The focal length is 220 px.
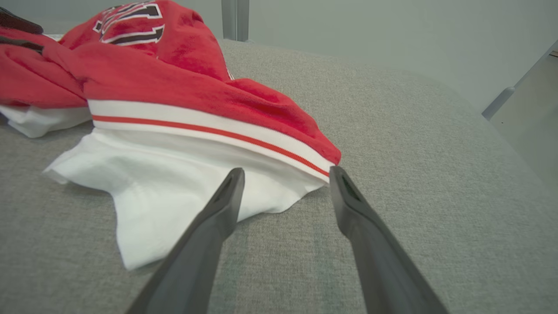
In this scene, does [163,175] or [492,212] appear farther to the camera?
[492,212]

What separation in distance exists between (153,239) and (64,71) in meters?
0.129

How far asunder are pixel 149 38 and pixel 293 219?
0.169m

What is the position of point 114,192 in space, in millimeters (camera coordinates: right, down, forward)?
(-97, 22, 125)

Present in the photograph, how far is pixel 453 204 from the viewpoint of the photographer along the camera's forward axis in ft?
0.560

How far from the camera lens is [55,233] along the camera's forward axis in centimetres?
11.2

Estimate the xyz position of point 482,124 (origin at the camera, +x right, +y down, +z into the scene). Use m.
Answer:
(0.274, -0.042, 0.278)

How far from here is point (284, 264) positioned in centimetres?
12.3

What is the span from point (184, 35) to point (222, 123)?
0.259 feet

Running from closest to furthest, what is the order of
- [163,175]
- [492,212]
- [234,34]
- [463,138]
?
[163,175], [492,212], [463,138], [234,34]

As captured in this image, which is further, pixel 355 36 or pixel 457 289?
pixel 355 36

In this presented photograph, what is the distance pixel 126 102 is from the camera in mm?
128

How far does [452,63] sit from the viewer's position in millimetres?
681

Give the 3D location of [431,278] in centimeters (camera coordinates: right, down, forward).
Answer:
(9.6, 7.7, 13.0)

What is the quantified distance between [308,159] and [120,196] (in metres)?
0.116

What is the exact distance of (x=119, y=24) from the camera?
0.156 meters

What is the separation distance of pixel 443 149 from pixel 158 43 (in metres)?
0.277

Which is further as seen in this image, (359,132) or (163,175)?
(359,132)

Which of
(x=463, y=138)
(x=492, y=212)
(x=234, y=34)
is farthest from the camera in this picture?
(x=234, y=34)

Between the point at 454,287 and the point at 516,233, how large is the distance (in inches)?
3.68

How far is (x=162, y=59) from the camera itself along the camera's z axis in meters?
0.150

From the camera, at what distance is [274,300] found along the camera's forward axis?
4.39 inches

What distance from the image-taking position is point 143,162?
12.4 cm
